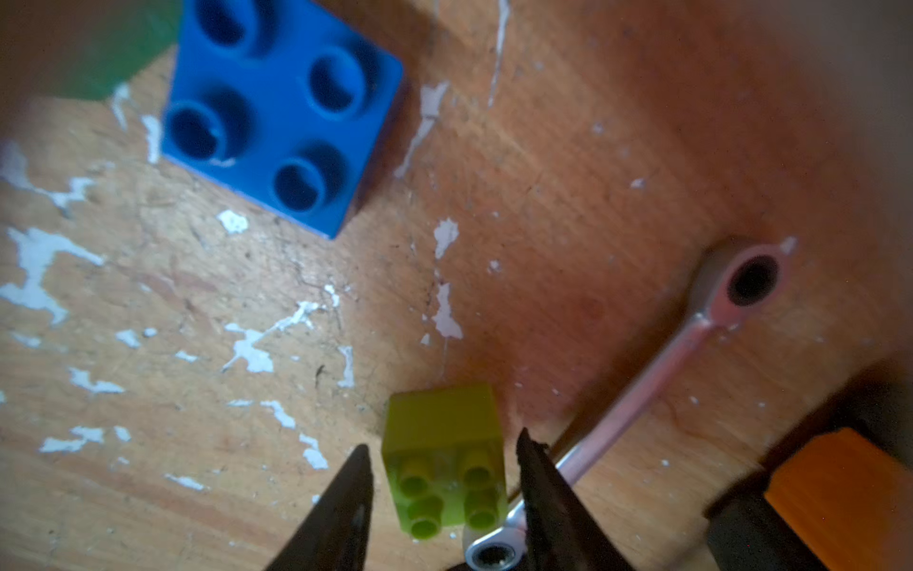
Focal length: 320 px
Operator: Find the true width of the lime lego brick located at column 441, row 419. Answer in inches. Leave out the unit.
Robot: 1.2
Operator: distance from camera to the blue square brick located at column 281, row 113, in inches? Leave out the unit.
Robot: 2.0
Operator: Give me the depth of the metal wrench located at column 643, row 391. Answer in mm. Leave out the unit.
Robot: 94
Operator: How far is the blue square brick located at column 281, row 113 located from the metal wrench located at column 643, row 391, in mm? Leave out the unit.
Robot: 109
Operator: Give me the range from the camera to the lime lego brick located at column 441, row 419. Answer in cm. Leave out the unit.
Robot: 8.6
